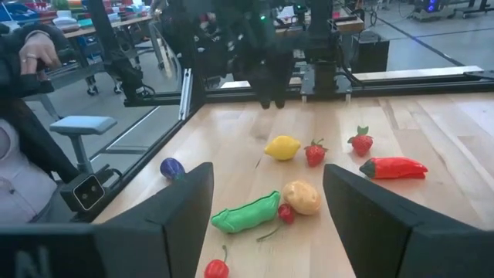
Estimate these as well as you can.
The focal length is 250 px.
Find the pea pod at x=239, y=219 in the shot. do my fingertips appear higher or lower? higher
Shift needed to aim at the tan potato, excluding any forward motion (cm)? right by 6.0 centimeters; down by 12.7 centimeters
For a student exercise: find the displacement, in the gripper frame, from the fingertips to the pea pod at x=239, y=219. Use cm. left by 1.9 centimeters; down by 15.2 centimeters; forward by 16.2 centimeters
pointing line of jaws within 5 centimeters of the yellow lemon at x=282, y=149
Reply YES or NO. NO
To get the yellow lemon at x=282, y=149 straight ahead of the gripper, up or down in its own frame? down
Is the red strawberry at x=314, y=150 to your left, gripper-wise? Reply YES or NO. NO
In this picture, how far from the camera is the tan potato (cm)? 32.1 centimeters
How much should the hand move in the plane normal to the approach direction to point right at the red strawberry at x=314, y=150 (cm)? right by 10.3 centimeters; down by 11.0 centimeters
